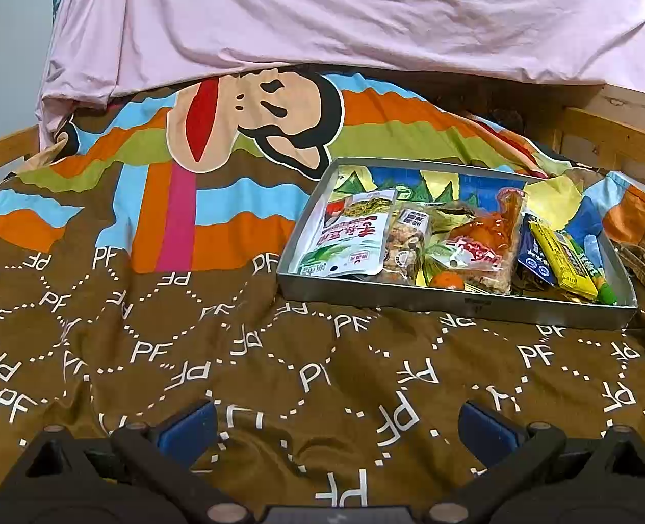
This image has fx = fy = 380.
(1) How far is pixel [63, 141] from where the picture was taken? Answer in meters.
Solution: 0.59m or so.
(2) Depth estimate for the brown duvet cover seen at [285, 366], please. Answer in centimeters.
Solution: I'd say 27cm.
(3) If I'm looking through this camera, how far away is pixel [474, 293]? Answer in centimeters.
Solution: I'd say 30cm.
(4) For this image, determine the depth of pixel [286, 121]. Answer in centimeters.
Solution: I'd say 57cm.
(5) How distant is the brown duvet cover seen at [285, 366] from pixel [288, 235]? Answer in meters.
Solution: About 0.19m, straight-line.
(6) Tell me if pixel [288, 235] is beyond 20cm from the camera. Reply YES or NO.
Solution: YES.
